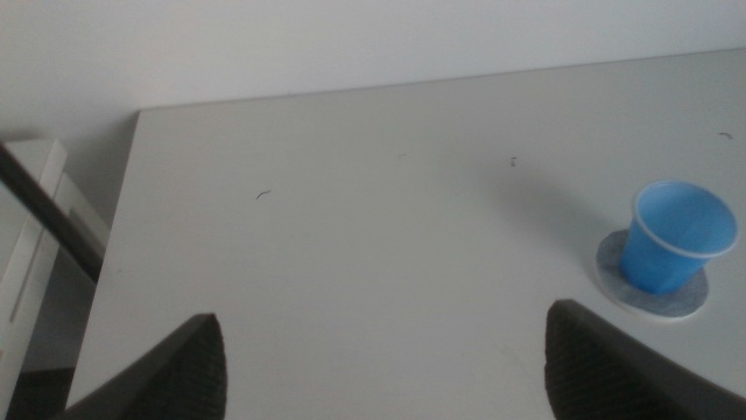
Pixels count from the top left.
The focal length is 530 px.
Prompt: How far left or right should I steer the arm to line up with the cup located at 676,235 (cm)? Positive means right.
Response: 23

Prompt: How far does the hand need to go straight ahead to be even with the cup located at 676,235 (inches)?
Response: 10

